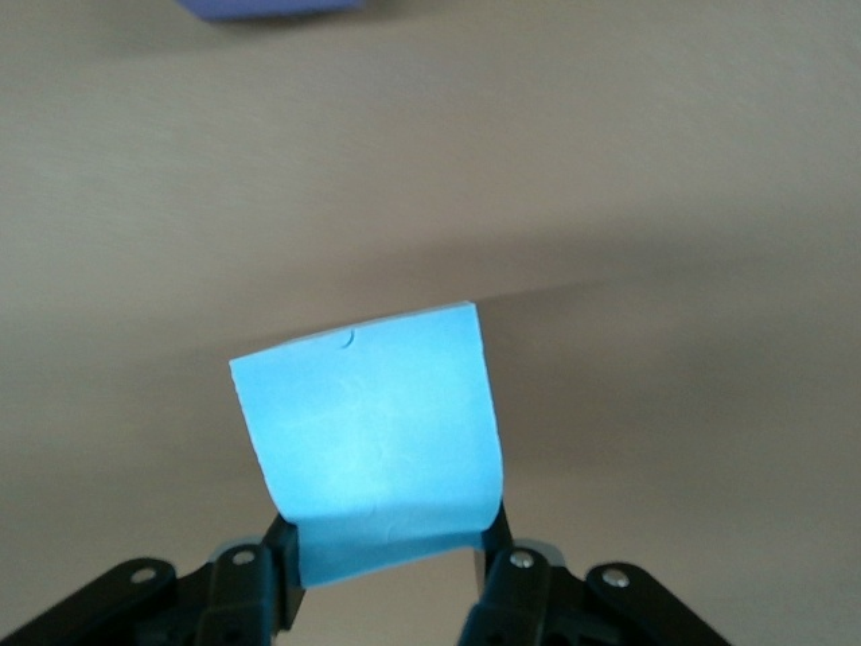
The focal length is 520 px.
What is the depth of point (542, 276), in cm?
20.8
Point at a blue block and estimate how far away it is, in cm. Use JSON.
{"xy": [371, 420], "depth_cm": 12.7}
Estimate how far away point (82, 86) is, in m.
0.19
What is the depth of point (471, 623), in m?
0.09
